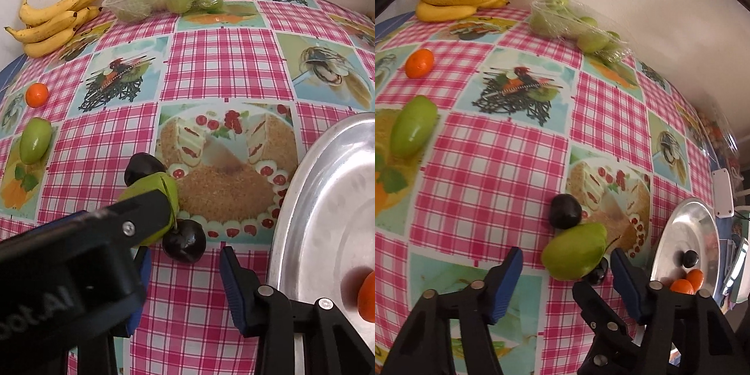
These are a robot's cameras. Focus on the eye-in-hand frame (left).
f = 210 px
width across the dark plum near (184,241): 27 millimeters
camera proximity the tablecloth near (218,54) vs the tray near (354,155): the tray
